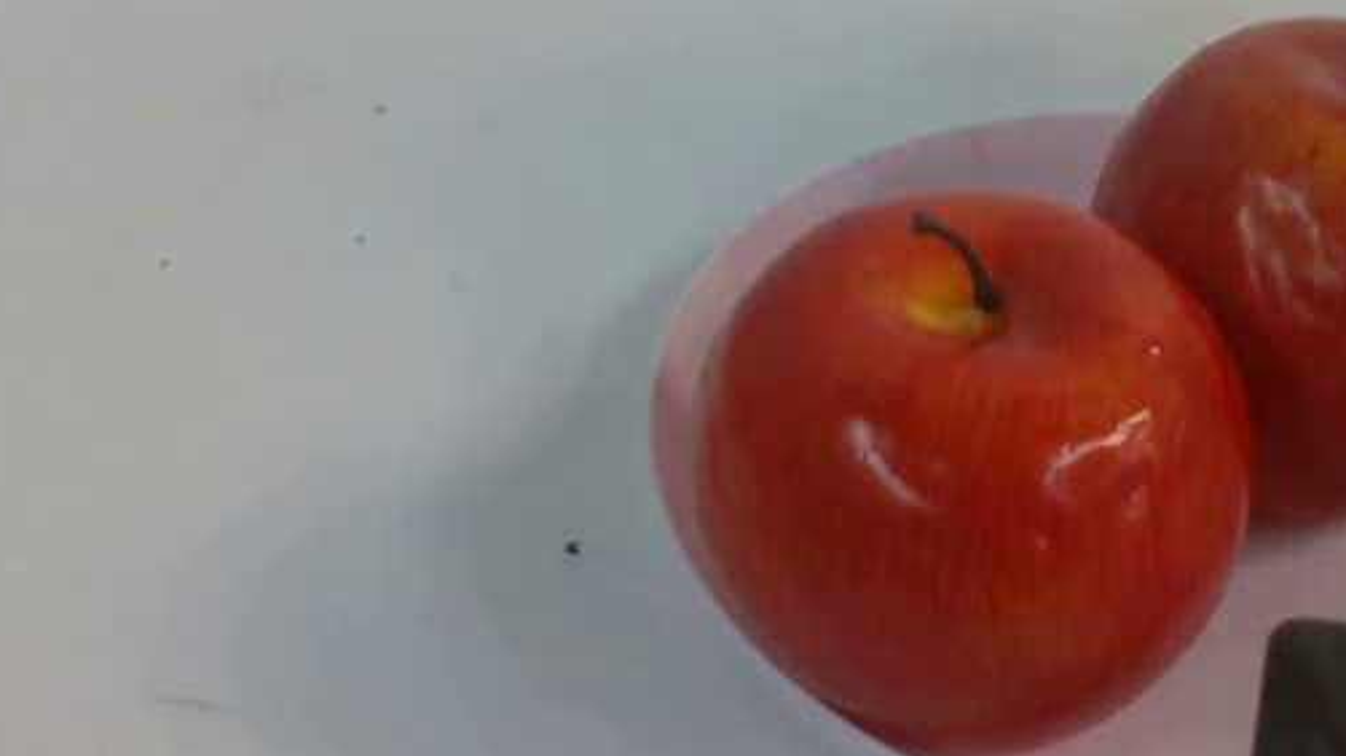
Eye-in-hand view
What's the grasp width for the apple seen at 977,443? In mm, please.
Approx. 76 mm.
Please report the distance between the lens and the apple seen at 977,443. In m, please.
Approx. 0.201 m.
